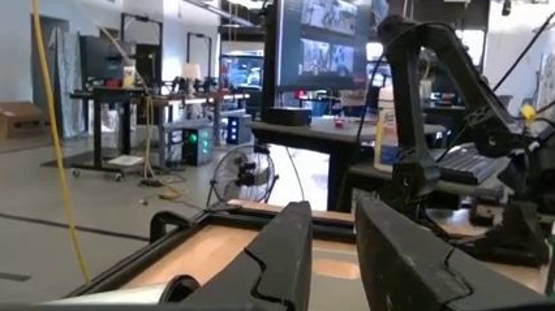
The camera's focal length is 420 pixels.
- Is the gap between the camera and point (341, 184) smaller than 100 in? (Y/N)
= Y.
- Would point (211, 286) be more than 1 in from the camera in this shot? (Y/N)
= Y.
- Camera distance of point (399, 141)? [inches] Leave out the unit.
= 29.2
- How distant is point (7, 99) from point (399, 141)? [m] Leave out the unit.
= 5.301
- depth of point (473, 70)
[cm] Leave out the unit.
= 64.2
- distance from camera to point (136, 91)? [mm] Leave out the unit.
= 4153
